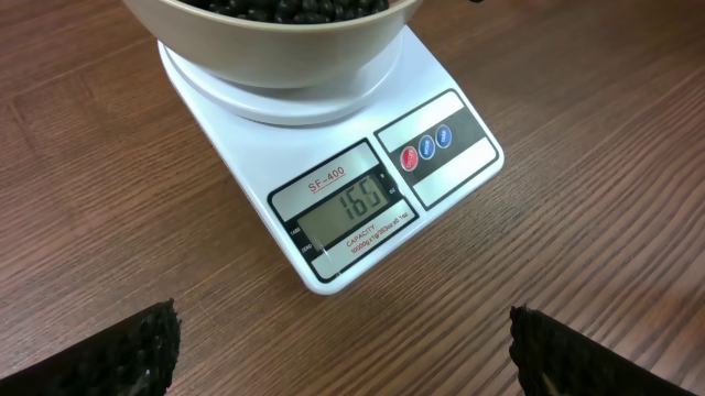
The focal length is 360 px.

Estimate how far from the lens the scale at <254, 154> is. 7.6 inches
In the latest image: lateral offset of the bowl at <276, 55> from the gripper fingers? 1.2 inches left
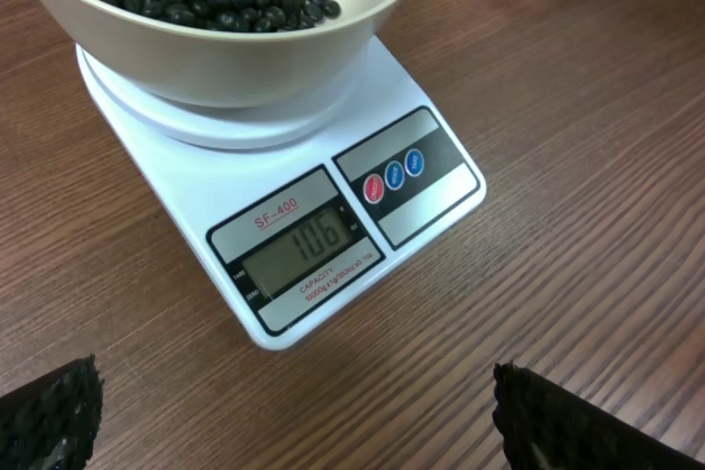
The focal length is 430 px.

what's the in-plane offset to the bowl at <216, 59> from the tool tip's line 1.1 inches left and 2.5 inches up
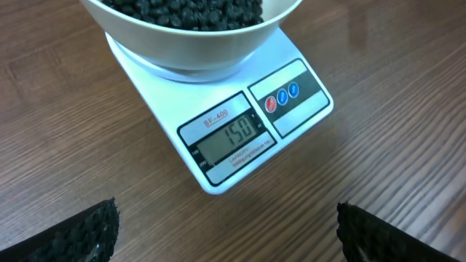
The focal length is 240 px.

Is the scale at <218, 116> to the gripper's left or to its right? left
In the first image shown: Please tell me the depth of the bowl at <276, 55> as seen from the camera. 5.4 inches
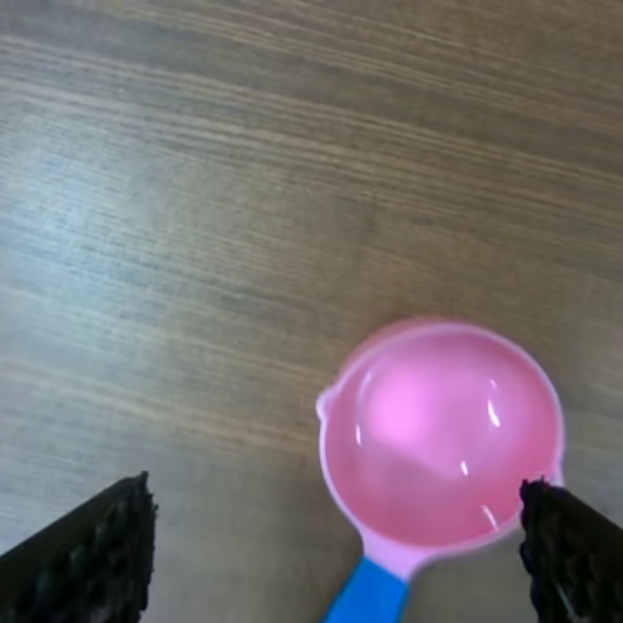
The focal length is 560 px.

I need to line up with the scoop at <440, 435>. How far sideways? 1.3 inches right
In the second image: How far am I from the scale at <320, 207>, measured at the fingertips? 4.7 inches
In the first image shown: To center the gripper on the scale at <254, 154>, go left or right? left
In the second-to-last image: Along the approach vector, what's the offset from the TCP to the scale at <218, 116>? 4.4 inches
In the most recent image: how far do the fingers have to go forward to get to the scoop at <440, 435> 3.6 inches
